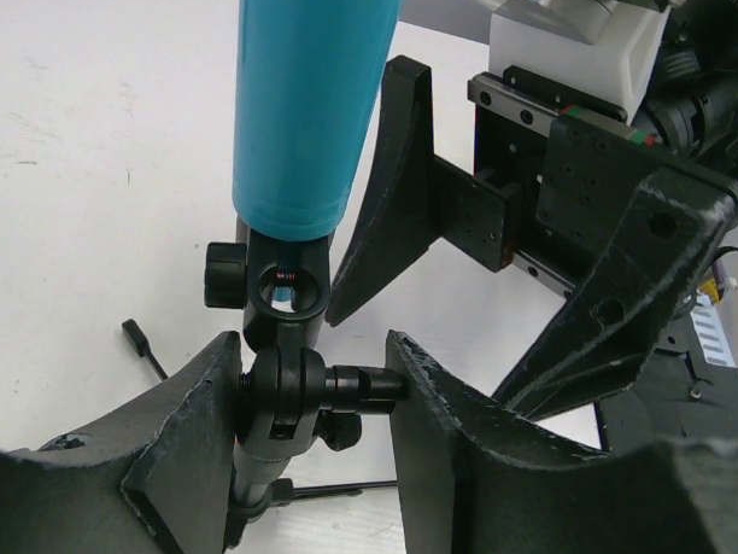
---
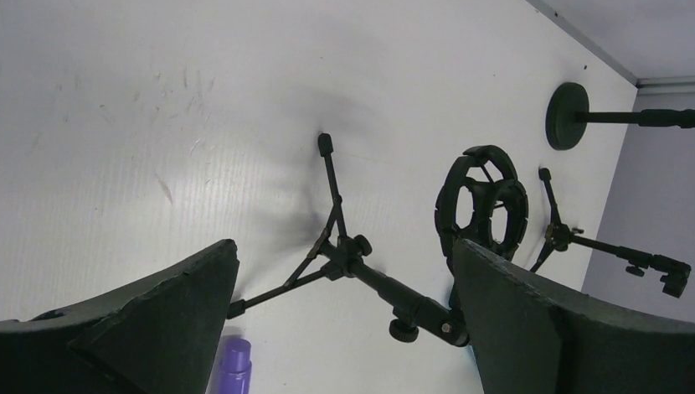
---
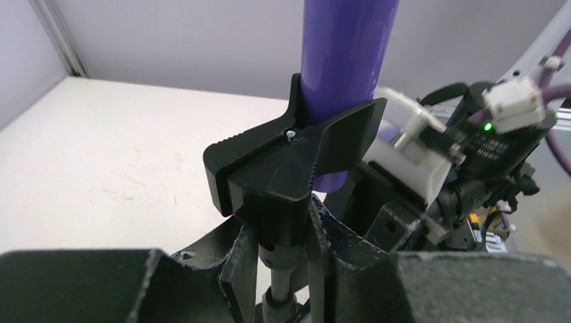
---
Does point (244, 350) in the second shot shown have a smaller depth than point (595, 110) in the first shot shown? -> no
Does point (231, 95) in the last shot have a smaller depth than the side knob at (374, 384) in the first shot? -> no
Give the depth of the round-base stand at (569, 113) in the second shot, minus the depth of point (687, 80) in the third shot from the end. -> 0.372 meters
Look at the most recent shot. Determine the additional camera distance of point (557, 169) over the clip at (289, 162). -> around 0.427 meters
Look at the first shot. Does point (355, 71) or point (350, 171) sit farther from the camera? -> point (350, 171)
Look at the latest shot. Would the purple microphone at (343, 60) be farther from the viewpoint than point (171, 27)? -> no
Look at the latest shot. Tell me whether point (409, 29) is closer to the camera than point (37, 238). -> no
